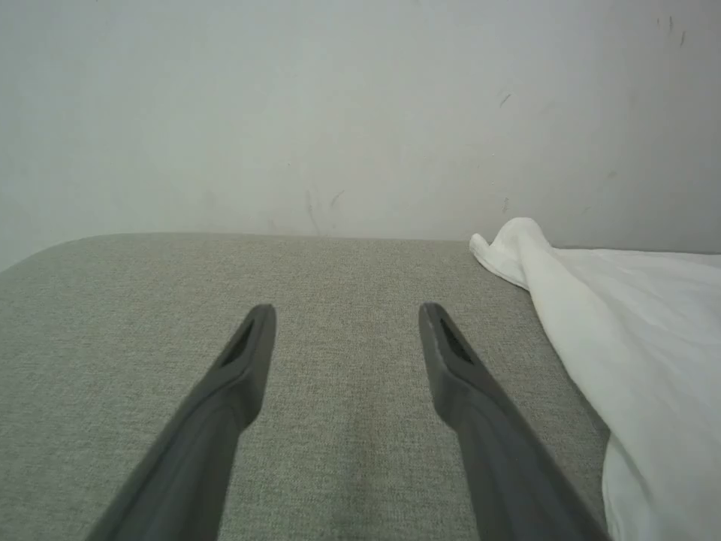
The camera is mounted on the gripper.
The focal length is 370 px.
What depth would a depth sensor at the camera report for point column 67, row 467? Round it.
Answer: approximately 16 centimetres
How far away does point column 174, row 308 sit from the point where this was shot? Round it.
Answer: approximately 26 centimetres
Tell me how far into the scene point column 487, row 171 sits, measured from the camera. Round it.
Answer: approximately 47 centimetres
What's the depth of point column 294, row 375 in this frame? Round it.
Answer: approximately 20 centimetres
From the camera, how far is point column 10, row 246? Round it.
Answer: approximately 59 centimetres
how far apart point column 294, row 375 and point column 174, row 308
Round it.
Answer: approximately 11 centimetres
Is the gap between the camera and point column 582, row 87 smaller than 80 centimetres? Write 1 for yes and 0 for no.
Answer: 1
